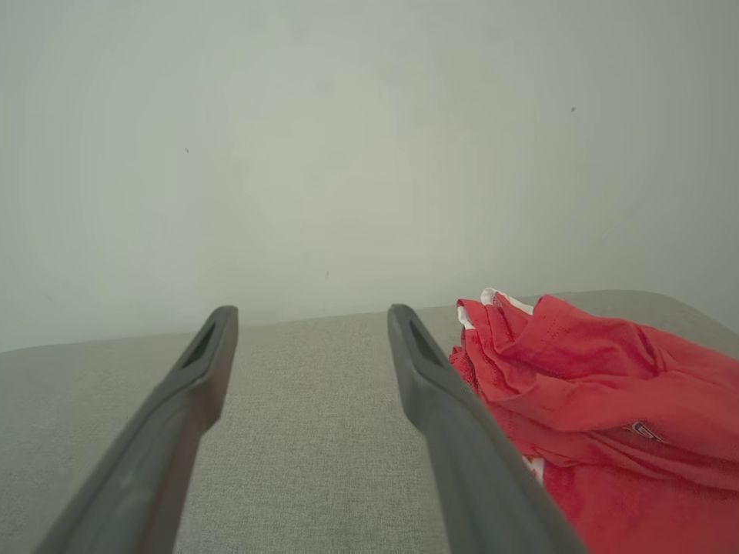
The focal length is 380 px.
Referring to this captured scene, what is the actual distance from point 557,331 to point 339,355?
208 mm

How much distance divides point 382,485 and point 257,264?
45.1 cm

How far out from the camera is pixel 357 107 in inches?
20.66

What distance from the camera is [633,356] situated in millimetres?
263

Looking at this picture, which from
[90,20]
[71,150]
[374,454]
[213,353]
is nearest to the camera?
[213,353]

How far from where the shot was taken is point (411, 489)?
0.250 m

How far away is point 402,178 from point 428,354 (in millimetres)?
505

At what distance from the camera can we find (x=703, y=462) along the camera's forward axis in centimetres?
22.1

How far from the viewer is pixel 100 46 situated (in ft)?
1.567

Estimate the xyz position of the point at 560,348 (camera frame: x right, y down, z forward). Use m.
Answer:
(0.121, 0.046, 0.256)

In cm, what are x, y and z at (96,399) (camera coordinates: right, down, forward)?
(-28.5, 12.9, 35.9)

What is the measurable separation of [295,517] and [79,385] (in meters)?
0.322

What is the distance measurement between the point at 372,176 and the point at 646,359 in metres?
0.405

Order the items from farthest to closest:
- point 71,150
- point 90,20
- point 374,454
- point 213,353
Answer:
point 71,150
point 90,20
point 374,454
point 213,353

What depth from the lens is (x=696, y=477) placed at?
8.63 inches

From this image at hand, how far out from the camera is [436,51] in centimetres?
49.9

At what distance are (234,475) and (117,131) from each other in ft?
1.775

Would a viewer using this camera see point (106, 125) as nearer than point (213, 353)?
No

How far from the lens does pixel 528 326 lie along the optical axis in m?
0.259

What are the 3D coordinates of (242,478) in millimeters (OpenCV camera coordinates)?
(-91, 147, 262)

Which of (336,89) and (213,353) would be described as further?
(336,89)

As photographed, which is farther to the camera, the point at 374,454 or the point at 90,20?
the point at 90,20

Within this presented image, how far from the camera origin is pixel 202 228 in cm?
59.6
